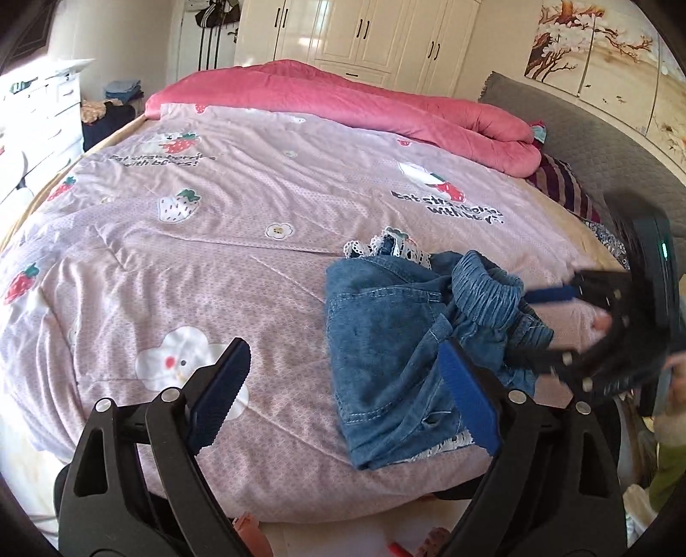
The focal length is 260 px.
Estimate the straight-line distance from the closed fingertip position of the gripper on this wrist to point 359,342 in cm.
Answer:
5.7

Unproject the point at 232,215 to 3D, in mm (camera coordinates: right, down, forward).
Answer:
(-142, -75, 315)

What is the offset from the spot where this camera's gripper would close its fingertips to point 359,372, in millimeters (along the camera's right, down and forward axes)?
(12, 33, 41)

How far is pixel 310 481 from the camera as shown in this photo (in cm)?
14.8

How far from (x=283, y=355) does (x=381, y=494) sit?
0.149 m

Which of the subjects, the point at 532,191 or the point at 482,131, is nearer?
the point at 532,191

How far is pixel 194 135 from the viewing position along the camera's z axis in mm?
488

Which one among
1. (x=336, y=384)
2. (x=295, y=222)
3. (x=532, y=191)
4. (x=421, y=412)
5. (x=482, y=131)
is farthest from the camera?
(x=482, y=131)

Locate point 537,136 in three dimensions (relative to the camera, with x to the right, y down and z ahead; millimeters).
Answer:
(1255, -878, 1180)

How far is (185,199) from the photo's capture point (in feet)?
1.013

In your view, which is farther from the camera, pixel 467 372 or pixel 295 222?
pixel 295 222

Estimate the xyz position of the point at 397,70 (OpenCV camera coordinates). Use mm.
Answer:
(574, -2099, 2102)

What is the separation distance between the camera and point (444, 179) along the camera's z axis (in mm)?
543

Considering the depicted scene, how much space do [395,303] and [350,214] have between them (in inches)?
8.02

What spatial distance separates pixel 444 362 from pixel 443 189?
0.488 metres

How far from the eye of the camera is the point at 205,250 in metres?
0.262

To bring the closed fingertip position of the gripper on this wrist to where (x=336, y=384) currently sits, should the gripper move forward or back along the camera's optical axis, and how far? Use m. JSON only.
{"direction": "forward", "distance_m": 0.046}

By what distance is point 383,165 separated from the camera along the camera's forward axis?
1.695ft

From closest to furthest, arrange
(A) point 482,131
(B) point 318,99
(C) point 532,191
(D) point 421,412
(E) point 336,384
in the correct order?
(D) point 421,412, (E) point 336,384, (B) point 318,99, (C) point 532,191, (A) point 482,131

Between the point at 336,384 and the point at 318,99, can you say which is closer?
the point at 336,384

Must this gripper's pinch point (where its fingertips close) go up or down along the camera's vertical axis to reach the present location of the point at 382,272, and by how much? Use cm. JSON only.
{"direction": "up", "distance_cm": 3.6}

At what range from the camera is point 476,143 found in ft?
2.592

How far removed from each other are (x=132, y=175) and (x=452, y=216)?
1.883 feet

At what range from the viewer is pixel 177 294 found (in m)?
0.212

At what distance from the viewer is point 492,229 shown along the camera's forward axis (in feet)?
1.421

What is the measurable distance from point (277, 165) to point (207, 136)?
0.233 m

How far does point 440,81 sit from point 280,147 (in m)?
2.789
